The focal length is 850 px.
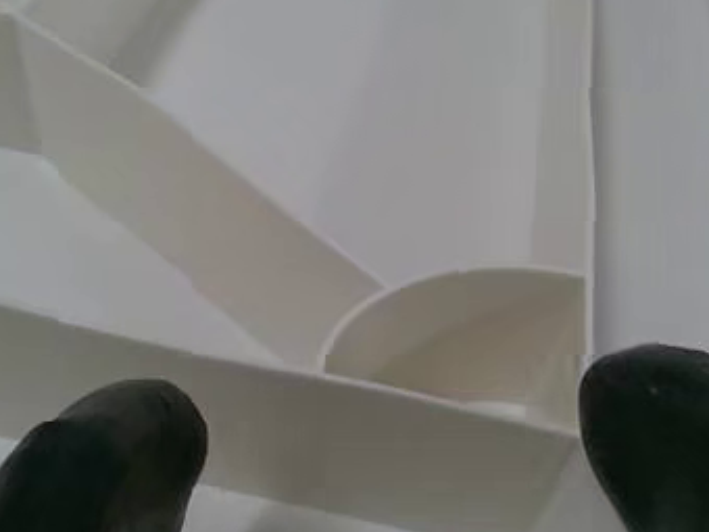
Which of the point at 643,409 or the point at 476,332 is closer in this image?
the point at 643,409

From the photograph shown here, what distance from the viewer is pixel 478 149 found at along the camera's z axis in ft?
0.650

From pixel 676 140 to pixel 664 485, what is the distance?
139 mm

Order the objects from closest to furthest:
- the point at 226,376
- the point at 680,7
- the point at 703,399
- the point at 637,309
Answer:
the point at 703,399, the point at 226,376, the point at 637,309, the point at 680,7

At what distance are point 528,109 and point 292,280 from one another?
9.2cm

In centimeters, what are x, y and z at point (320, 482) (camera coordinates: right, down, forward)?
(-0.5, 3.3, 12.5)

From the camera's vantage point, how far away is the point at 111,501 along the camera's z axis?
0.070 metres

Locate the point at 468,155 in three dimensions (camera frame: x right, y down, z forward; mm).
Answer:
(26, -25, 196)

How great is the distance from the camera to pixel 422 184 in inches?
7.38

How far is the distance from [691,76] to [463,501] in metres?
0.149

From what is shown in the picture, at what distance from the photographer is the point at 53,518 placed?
0.211ft

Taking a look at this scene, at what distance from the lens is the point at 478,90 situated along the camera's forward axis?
0.713ft

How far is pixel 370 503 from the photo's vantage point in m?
0.127

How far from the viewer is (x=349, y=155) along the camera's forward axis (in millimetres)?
194

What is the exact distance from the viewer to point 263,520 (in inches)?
5.05

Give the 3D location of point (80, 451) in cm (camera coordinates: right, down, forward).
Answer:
(-2.4, 1.6, 7.2)

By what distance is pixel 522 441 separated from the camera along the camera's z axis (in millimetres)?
111

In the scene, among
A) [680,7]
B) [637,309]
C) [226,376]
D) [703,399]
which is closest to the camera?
[703,399]

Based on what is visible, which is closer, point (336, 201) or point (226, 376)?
point (226, 376)

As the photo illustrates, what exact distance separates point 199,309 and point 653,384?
0.092m

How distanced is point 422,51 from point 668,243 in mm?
89

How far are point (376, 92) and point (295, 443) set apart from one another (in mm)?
117
